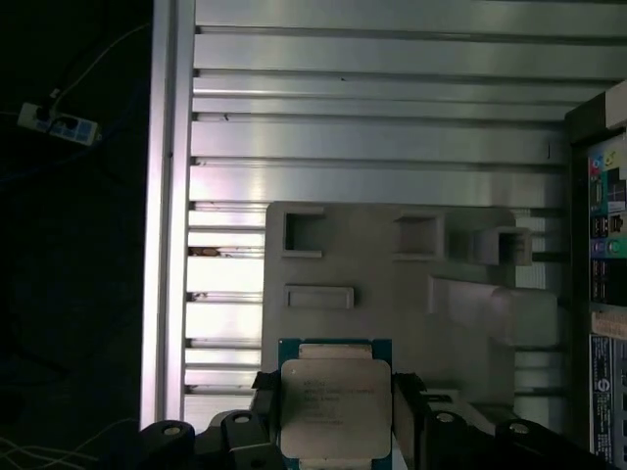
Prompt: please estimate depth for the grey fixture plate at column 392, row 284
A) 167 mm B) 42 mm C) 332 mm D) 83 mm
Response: C) 332 mm

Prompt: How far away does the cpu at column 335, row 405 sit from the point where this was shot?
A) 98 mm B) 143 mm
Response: B) 143 mm

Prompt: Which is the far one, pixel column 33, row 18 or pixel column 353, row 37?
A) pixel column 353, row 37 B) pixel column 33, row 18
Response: B) pixel column 33, row 18

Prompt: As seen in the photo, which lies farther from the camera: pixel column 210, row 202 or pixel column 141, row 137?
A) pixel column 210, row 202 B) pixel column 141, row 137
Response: B) pixel column 141, row 137

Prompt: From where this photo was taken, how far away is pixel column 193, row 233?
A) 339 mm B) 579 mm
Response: A) 339 mm

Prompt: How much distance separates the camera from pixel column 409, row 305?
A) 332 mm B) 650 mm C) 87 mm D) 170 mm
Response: A) 332 mm

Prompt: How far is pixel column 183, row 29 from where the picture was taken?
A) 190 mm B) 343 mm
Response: B) 343 mm

